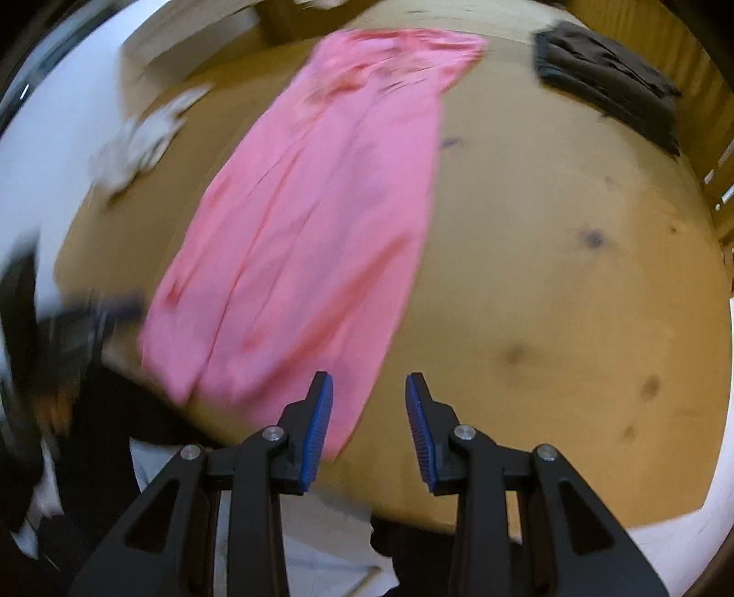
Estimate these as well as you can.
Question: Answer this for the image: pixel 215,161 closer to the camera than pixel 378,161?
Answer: no

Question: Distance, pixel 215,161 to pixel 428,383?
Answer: 342 millimetres

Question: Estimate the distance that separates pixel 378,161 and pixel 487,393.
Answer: 193 millimetres

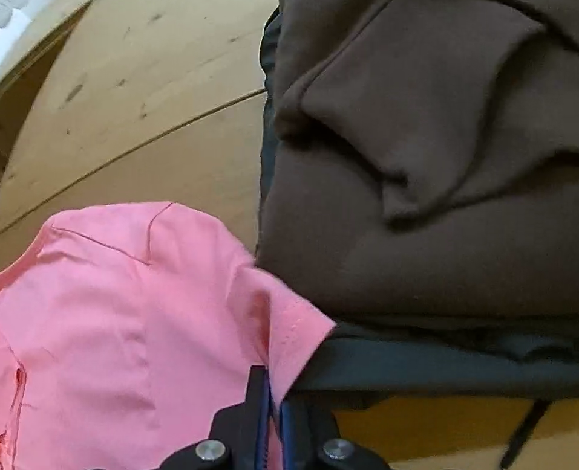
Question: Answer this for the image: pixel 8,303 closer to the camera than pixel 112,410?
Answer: no

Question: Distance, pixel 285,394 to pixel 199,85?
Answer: 228 millimetres

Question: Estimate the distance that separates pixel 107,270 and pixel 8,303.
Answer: 136 millimetres

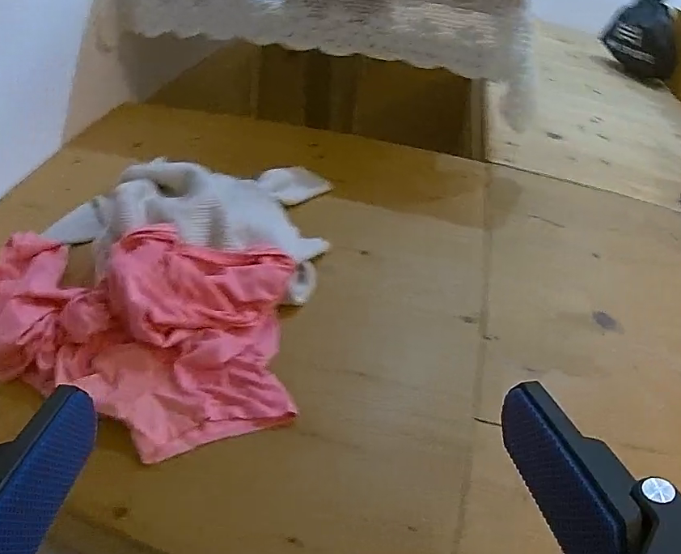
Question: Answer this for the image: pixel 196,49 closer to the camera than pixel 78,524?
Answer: no

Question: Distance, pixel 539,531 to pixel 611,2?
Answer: 1986 millimetres

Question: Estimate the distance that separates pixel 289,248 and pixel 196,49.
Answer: 793 millimetres

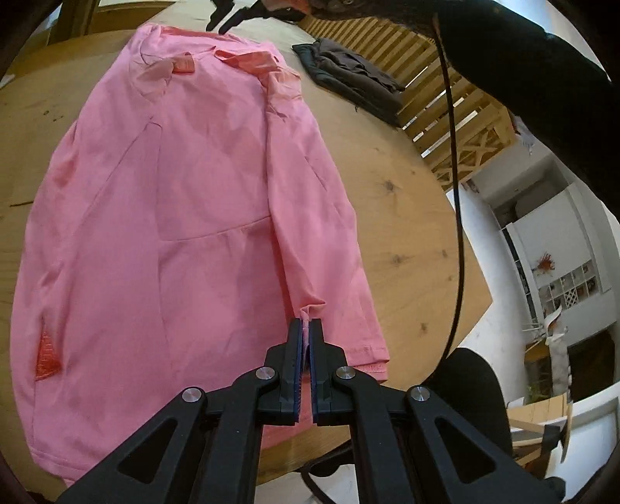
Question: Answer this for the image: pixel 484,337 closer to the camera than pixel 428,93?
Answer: no

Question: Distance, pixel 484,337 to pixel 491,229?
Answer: 2093 millimetres

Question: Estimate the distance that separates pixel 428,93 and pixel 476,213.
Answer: 2701 millimetres

